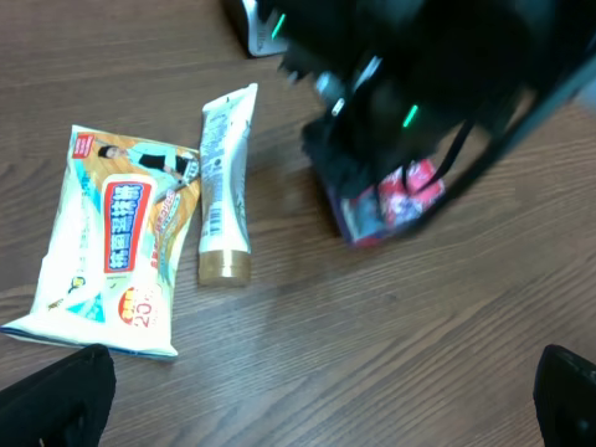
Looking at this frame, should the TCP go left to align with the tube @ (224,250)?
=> yes
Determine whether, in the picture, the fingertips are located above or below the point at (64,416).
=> above
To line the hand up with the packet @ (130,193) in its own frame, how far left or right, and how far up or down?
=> 16.7 cm left / 6.1 cm down
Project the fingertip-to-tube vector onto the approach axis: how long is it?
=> ~24.1 cm
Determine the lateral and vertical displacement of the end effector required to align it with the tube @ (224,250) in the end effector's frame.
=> 8.3 cm left / 10.6 cm down
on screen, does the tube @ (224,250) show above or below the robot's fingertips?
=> above
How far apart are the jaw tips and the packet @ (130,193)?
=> ~31.9 cm
